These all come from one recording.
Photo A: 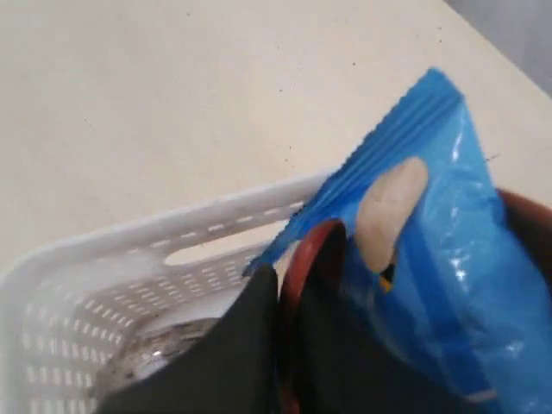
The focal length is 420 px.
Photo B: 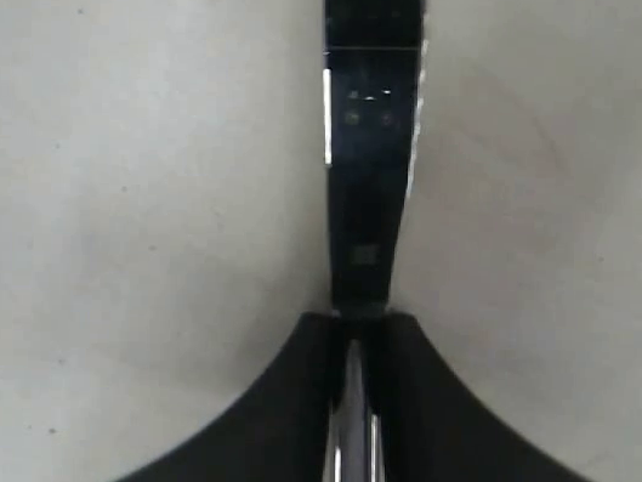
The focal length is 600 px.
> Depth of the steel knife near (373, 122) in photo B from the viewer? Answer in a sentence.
The distance between the lens and the steel knife near (373, 122) in photo B is 9.7 cm.
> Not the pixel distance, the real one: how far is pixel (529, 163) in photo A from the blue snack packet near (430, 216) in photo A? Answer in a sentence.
The vector from pixel (529, 163) in photo A to the blue snack packet near (430, 216) in photo A has a length of 17.5 cm.
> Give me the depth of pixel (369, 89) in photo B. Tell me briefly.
The depth of pixel (369, 89) in photo B is 9.5 cm.
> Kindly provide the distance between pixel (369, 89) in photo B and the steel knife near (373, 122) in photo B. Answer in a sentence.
The vector from pixel (369, 89) in photo B to the steel knife near (373, 122) in photo B has a length of 0.5 cm.
